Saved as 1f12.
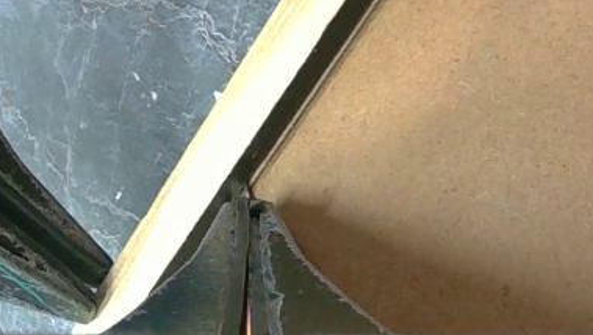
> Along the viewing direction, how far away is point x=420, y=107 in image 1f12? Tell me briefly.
Looks like 13.6 cm.
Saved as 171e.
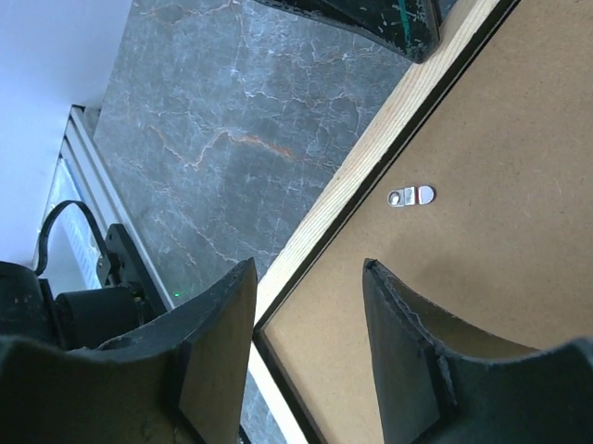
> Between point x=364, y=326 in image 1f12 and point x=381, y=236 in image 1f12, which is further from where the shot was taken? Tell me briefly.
Point x=381, y=236 in image 1f12 is deeper.
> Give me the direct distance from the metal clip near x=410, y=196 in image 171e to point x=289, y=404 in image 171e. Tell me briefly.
I get 12.9 cm.
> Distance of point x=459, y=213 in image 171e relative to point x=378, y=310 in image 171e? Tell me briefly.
roughly 7.0 cm
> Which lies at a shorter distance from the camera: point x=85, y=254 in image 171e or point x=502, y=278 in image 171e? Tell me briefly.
Looks like point x=502, y=278 in image 171e.
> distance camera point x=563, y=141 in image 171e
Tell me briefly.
Maybe 13.2 cm.
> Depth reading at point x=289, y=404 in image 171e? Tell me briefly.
Depth: 21.4 cm.
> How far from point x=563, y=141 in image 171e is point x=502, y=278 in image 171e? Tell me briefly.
I get 5.3 cm.
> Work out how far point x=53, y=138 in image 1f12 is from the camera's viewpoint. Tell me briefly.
Approximately 22.6 cm.
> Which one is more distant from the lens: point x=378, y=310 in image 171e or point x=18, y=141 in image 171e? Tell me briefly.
Point x=18, y=141 in image 171e sits farther back.
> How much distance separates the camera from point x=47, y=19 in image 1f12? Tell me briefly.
About 23.5 cm.
